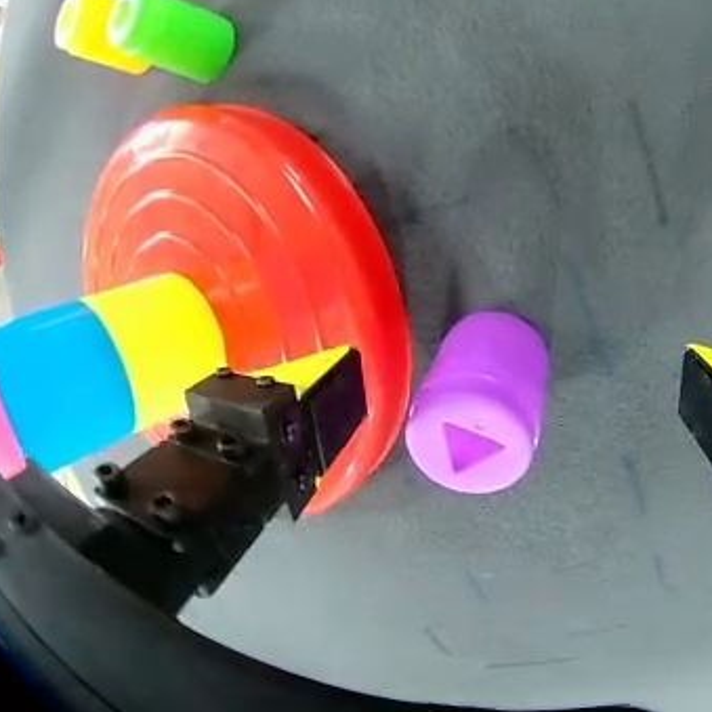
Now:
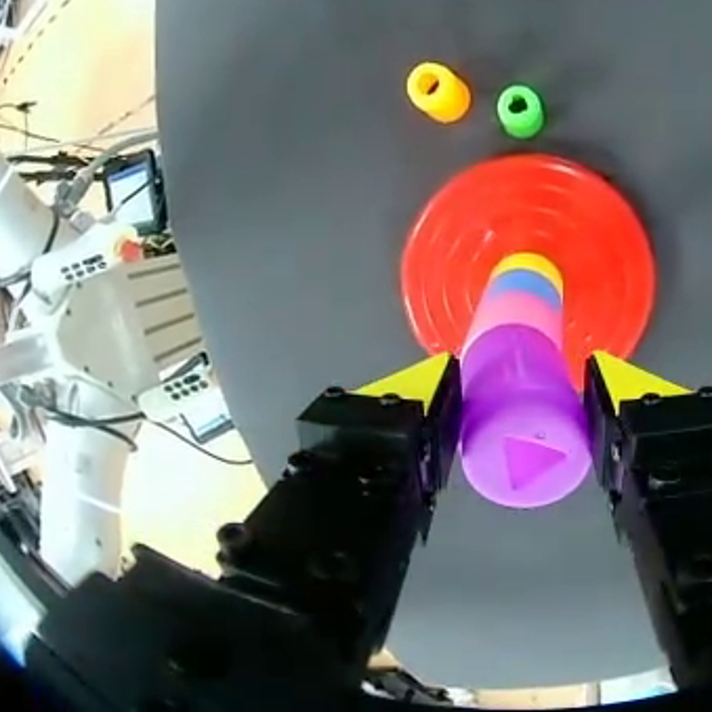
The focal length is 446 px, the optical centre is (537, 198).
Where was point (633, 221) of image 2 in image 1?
[312, 213]
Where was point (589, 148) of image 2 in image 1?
[287, 84]
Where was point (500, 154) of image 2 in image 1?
[177, 107]
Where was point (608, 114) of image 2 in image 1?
[319, 20]
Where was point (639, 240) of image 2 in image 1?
[325, 253]
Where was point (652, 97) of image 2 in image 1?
out of view
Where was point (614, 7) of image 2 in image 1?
out of view
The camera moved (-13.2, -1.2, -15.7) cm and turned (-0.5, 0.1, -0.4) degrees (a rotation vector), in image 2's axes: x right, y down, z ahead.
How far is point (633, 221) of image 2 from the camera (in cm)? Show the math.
Same point in image 1: (312, 213)
Lens distortion: too large to triangulate
Depth by eye ≈ 28.2 cm
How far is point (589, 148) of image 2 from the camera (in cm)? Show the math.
Same point in image 1: (287, 84)
Lens distortion: too large to triangulate
Depth by eye ≈ 30.2 cm
